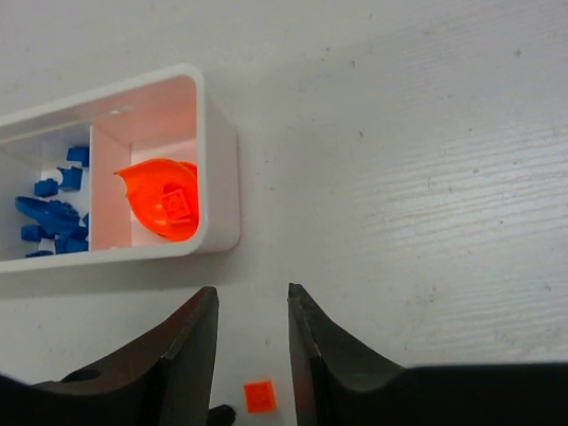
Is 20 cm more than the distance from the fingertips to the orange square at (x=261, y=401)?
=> yes
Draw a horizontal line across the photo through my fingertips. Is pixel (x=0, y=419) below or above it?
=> below
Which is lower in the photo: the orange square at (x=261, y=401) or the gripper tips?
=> the orange square at (x=261, y=401)
